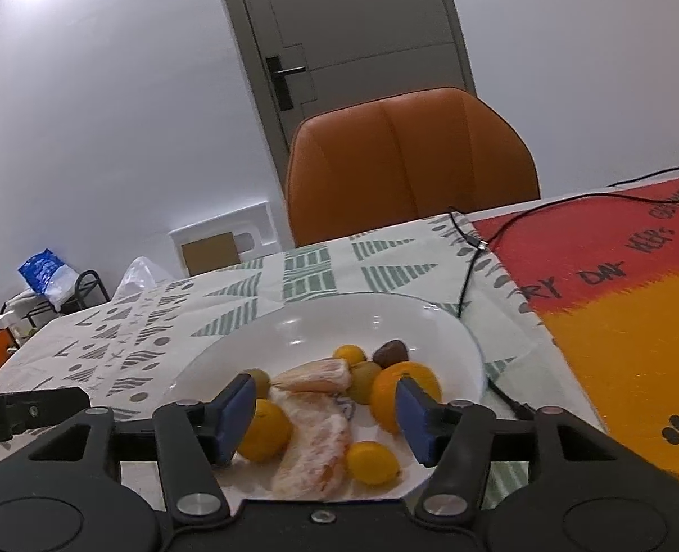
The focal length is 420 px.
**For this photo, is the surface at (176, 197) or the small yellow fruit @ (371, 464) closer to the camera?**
the small yellow fruit @ (371, 464)

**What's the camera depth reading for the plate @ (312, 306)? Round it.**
approx. 0.3m

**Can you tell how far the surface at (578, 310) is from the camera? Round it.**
approx. 0.3m

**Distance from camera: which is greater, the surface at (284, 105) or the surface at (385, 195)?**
the surface at (284, 105)

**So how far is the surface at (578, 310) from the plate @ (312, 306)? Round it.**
approx. 0.2m

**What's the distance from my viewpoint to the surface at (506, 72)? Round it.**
approx. 1.2m

